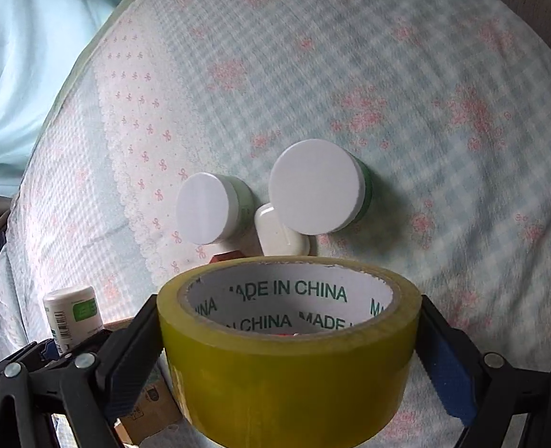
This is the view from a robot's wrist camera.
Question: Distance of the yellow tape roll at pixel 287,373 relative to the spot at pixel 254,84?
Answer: approximately 0.286m

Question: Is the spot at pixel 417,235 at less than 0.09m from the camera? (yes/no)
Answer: no

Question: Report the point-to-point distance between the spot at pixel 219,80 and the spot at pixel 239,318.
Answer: approximately 0.274m

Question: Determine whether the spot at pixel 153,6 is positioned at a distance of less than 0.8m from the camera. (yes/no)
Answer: yes

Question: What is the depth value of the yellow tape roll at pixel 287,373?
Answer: approximately 0.068m

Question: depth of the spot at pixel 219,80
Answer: approximately 0.305m

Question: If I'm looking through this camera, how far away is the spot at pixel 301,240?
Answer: approximately 0.254m

